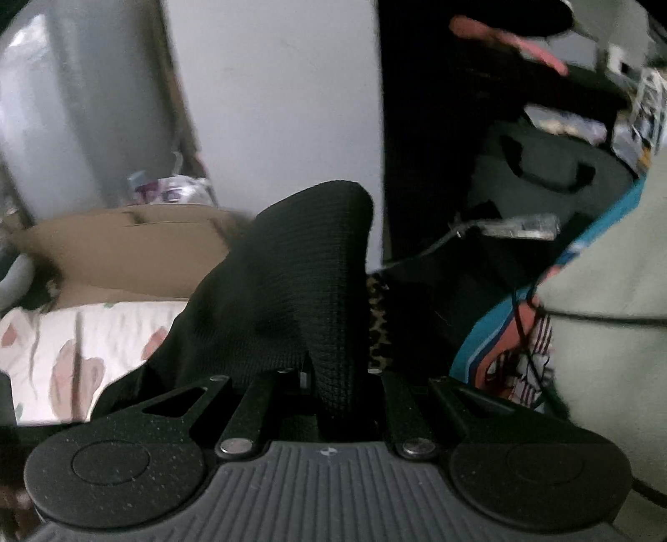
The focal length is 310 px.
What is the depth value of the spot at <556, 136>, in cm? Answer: 38.2
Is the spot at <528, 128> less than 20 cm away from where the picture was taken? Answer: no
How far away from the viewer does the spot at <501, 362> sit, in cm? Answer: 20.8
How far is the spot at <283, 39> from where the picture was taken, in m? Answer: 0.254
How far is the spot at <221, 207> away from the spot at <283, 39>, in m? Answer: 0.255
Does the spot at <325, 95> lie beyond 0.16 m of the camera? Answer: yes
